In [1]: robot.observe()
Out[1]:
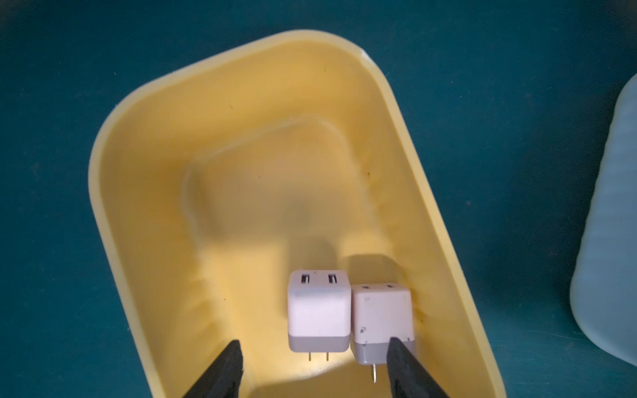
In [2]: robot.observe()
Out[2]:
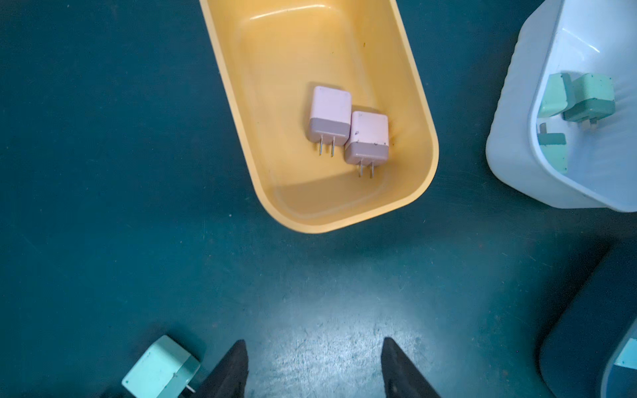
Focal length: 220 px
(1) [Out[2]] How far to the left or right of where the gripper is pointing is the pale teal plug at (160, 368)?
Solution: left by 13.6 cm
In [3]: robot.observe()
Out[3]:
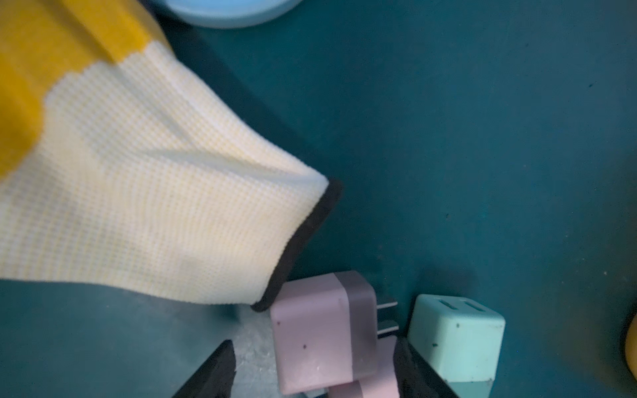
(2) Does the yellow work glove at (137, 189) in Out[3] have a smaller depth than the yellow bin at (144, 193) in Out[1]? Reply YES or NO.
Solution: YES
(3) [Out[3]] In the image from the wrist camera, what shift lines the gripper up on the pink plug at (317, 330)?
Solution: right by 0.1 cm / up by 0.6 cm
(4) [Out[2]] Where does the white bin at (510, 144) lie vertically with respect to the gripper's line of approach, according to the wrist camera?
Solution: up by 4.1 cm
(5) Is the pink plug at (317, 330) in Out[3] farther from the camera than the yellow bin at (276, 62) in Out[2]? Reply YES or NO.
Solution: NO
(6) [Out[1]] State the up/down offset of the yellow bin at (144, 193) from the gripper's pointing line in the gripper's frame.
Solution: up by 3.5 cm
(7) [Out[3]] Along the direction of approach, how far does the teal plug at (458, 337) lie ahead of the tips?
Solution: 0.9 cm
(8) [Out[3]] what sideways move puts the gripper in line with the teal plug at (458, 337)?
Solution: right by 7.0 cm
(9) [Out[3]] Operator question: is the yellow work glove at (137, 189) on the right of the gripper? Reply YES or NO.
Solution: NO
